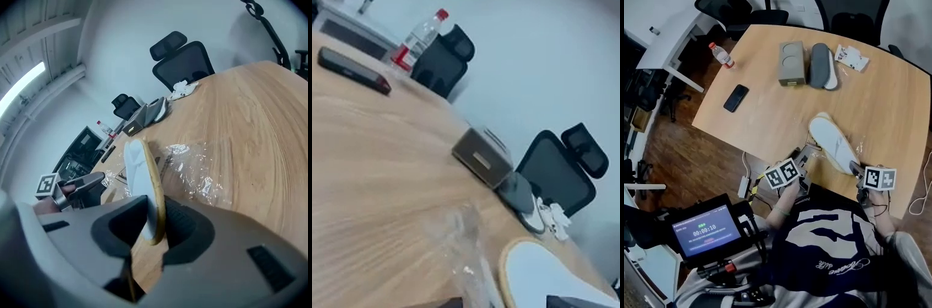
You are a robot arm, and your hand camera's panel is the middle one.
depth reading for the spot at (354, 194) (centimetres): 14.6
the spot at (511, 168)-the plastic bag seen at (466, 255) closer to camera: plastic bag seen at (466, 255)
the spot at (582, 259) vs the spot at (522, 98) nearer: spot at (582, 259)
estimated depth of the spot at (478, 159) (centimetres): 37.4
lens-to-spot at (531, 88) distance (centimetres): 155.8
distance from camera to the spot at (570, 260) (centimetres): 39.4
